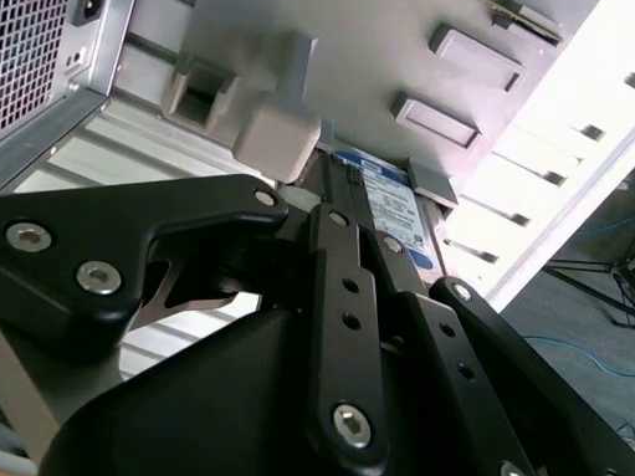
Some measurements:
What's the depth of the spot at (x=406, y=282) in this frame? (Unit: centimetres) 11.4 centimetres
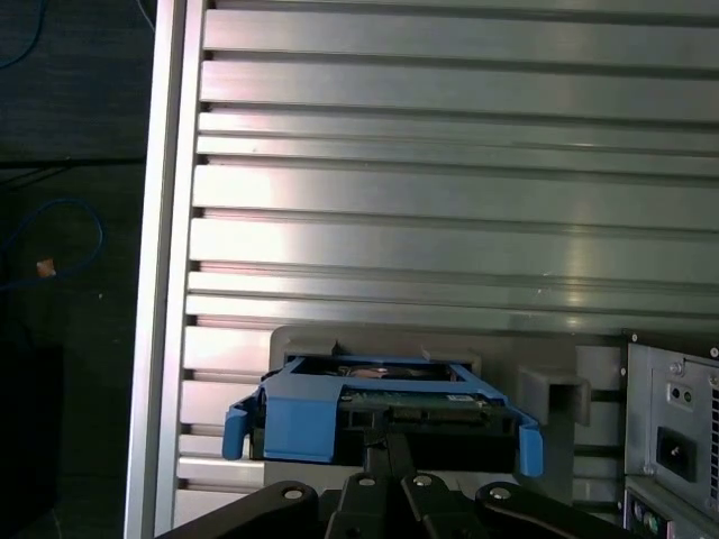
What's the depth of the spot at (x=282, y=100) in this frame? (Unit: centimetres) 32.7 centimetres
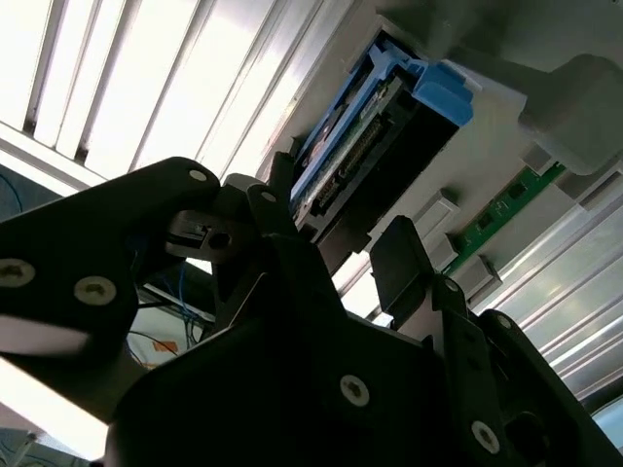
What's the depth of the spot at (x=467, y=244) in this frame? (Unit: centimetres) 28.0 centimetres
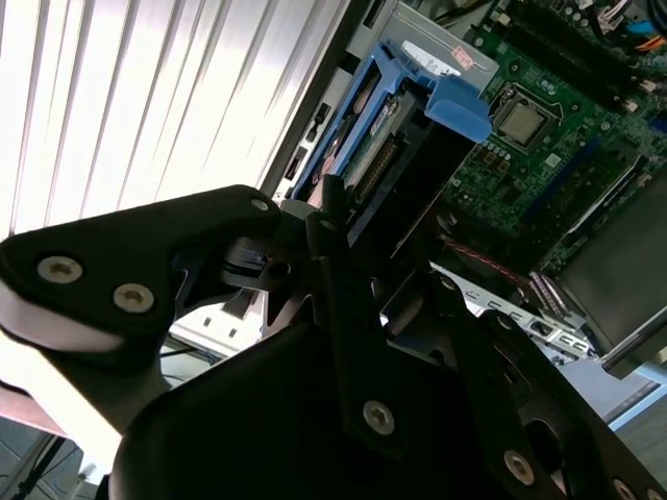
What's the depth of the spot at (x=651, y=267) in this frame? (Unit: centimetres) 38.5 centimetres
